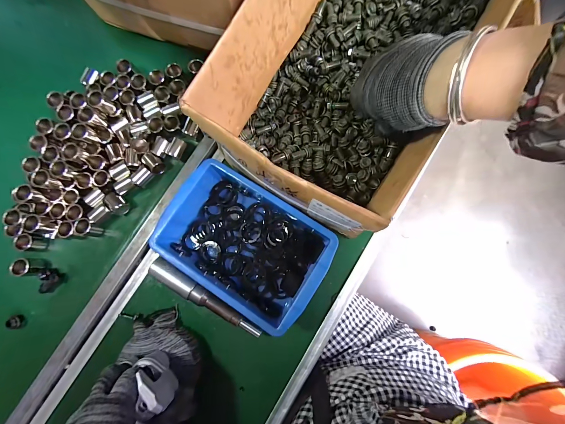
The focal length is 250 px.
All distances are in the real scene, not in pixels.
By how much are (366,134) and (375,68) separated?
0.112 m

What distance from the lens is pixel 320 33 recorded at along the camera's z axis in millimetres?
347

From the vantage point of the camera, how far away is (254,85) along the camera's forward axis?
31.1cm

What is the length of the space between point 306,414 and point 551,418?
0.274 m

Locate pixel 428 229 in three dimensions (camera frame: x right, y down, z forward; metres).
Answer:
(0.658, 0.080, 1.112)

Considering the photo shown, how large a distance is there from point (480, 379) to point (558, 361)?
1.452 ft

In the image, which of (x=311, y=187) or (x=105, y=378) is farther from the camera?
(x=105, y=378)

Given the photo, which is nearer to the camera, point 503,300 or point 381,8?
point 381,8

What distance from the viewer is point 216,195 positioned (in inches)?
14.23

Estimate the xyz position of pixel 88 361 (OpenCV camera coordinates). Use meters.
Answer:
(-0.270, 0.208, 0.343)

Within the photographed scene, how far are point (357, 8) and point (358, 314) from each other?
1.552 feet

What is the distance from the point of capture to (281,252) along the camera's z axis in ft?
1.118

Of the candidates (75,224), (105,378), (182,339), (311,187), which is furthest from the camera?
(75,224)

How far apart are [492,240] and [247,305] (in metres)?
1.210

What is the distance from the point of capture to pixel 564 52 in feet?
0.421

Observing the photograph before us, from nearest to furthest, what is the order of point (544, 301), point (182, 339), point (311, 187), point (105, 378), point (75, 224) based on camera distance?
1. point (311, 187)
2. point (105, 378)
3. point (182, 339)
4. point (75, 224)
5. point (544, 301)

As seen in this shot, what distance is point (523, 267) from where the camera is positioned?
1.026 metres

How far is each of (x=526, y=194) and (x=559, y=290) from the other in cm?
40.0

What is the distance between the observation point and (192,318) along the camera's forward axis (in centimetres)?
34.7

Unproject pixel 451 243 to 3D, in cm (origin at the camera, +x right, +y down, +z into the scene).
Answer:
(76.2, 14.3, 111.2)

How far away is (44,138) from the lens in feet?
1.148

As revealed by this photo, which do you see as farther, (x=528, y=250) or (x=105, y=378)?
(x=528, y=250)

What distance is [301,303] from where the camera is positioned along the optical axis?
0.285 meters
